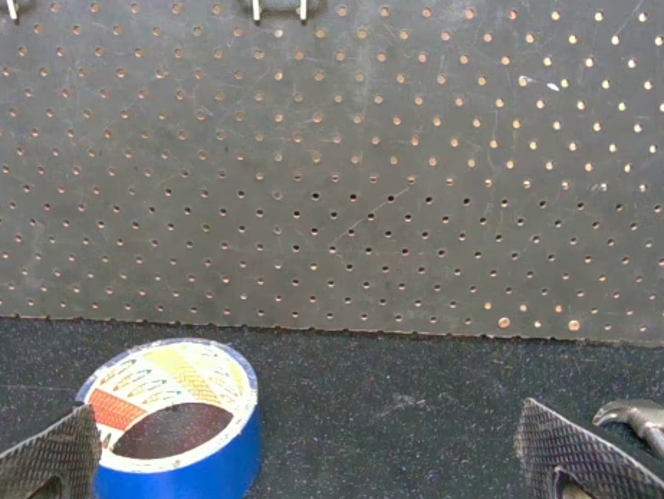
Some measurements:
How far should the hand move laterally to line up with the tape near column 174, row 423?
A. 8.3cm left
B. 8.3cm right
A. 8.3cm left
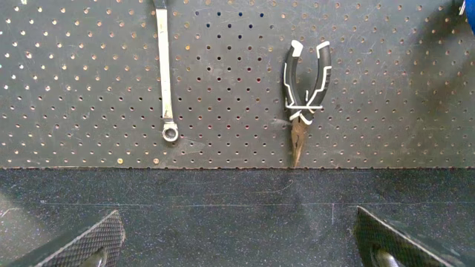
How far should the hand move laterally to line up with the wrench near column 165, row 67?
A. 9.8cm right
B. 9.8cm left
B. 9.8cm left
